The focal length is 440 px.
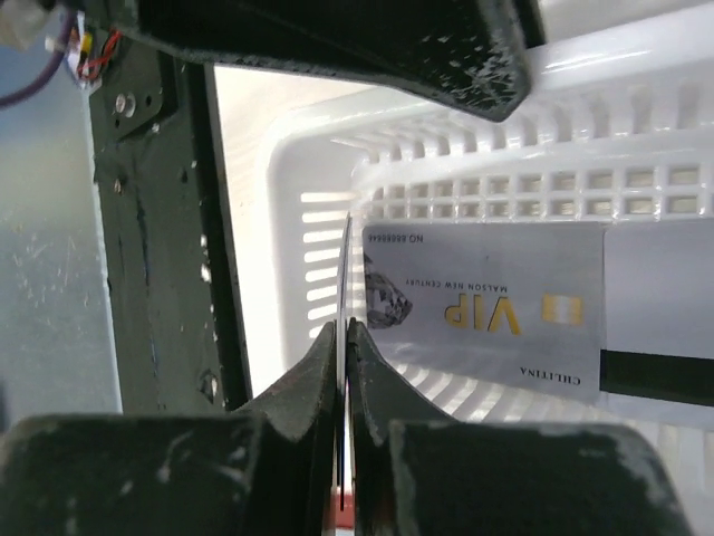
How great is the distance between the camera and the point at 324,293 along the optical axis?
7.51 inches

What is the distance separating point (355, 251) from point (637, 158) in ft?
0.339

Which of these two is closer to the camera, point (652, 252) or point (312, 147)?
point (652, 252)

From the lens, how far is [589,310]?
13.0 centimetres

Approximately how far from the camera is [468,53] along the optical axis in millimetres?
89

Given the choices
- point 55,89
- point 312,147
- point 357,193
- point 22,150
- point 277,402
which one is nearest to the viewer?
point 277,402

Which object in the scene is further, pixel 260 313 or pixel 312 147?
pixel 260 313

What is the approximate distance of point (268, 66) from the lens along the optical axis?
0.287 ft

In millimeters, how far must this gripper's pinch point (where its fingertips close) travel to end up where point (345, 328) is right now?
14

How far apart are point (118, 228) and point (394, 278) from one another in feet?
0.724

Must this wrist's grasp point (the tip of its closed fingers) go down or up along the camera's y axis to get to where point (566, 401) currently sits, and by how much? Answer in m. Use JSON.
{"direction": "down", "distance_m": 0.021}

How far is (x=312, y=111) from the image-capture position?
14.8 cm

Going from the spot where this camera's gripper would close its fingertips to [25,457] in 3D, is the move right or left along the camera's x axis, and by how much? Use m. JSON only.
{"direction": "left", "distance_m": 0.021}

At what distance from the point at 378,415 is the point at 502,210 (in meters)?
0.095

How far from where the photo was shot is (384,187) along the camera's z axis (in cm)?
17.3

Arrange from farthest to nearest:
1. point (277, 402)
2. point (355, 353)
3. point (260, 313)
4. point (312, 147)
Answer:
point (260, 313), point (312, 147), point (355, 353), point (277, 402)

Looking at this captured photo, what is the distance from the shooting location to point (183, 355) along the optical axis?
26.6 centimetres

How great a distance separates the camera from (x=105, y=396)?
33.9cm

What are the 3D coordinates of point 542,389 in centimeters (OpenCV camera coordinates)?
(6.0, 3.8, 14.1)

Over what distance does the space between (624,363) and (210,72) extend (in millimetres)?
243

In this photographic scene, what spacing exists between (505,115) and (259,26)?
2.36 inches

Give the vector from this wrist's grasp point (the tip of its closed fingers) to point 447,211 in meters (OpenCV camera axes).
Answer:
(0.036, -0.042, 0.008)

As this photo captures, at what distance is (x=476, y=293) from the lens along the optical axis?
15.2 centimetres

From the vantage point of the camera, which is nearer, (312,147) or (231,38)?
(231,38)

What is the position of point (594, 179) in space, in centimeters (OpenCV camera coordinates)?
(6.9, -2.7, 12.7)

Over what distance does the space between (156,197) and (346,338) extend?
0.202 m

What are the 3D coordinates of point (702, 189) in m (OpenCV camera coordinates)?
(0.089, -0.021, 0.111)
